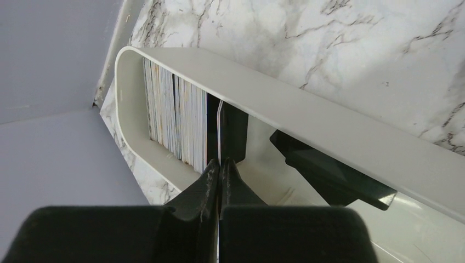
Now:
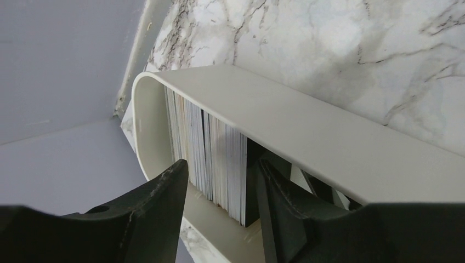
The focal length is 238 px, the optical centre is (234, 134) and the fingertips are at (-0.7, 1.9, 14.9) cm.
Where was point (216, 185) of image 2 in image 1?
[184, 144]
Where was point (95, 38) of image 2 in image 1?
[77, 27]
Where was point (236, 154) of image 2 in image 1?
[199, 112]
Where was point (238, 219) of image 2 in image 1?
[201, 172]
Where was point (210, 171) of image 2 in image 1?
[179, 132]
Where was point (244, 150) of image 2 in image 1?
[205, 108]
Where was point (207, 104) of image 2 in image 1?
[177, 70]
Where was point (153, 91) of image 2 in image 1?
[133, 64]
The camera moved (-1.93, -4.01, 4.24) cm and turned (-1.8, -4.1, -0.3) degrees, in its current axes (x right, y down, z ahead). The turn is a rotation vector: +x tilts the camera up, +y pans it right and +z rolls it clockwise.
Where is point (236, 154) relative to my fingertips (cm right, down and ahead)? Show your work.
In image 1: (199, 112)
Lens distortion: small
Corrected for the turn = (199, 112) rotated by (1.8, 4.1, 0.3) degrees = (216, 104)
Disparity in y = 104 − 154 = -50 px
Pixels from centre = 104 − 134 = -30 px
Depth = (focal length × move down − pixels from centre × move ahead) ÷ disparity = (238 × (-4.01) − (-30) × 4.24) ÷ (-50) = (-954.38 − (-127.2)) ÷ (-50) = -827.18 ÷ (-50) = 16.5 cm
Right of the camera = (x − centre x) × depth ÷ focal length = (236 − 234) × 16.5 ÷ 238 = 0.1 cm
Down from the camera = (y − centre y) × depth ÷ focal length = (154 − 134) × 16.5 ÷ 238 = 1.4 cm
From the fingertips = (right, down, depth) − fingertips = (0.1, 1.4, 16.5) − (-0.7, 1.9, 14.9) = (0.8, -0.5, 1.6) cm
Would closing now pinch that exact spot? maybe
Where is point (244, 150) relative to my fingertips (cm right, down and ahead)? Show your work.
In image 1: (205, 108)
Lens distortion: small
Corrected for the turn = (205, 108) rotated by (1.8, 4.1, 0.3) degrees = (222, 100)
Disparity in y = 100 − 150 = -50 px
Pixels from centre = 100 − 134 = -34 px
Depth = (focal length × move down − pixels from centre × move ahead) ÷ disparity = (238 × (-4.01) − (-34) × 4.24) ÷ (-50) = (-954.38 − (-144.16)) ÷ (-50) = -810.22 ÷ (-50) = 16.2 cm
Right of the camera = (x − centre x) × depth ÷ focal length = (244 − 234) × 16.2 ÷ 238 = 0.7 cm
Down from the camera = (y − centre y) × depth ÷ focal length = (150 − 134) × 16.2 ÷ 238 = 1.1 cm
From the fingertips = (right, down, depth) − fingertips = (0.7, 1.1, 16.2) − (-0.7, 1.9, 14.9) = (1.4, -0.8, 1.3) cm
Would closing now pinch that exact spot? maybe
